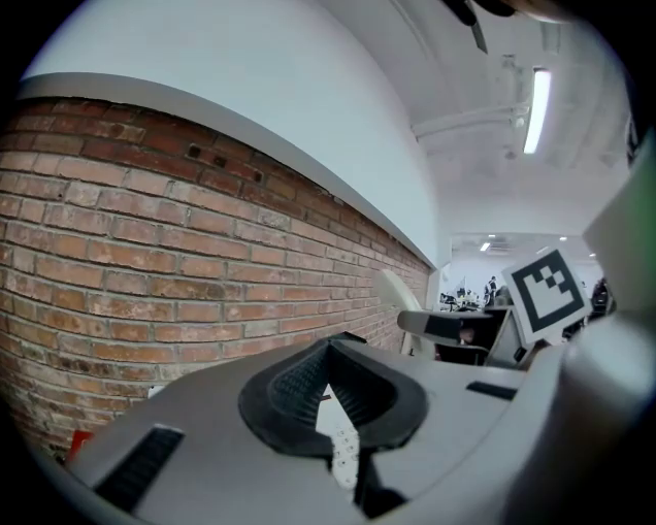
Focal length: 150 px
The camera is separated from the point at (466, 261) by 5.5 metres.
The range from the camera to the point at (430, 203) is 1.8 metres.
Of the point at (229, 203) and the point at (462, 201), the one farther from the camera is the point at (462, 201).
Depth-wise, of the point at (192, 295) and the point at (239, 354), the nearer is the point at (192, 295).
